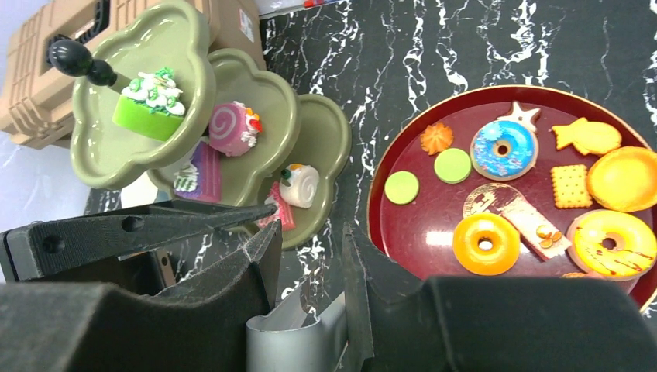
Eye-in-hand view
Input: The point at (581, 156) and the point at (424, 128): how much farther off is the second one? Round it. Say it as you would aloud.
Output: three inches
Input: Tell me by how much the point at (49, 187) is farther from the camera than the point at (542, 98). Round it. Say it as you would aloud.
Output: fourteen inches
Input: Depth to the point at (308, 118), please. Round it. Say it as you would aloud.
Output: twenty-one inches
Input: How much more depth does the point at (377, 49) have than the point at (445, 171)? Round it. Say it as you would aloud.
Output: four inches
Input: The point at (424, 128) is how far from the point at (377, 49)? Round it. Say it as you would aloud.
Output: six inches
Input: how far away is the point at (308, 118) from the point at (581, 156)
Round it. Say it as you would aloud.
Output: fourteen inches
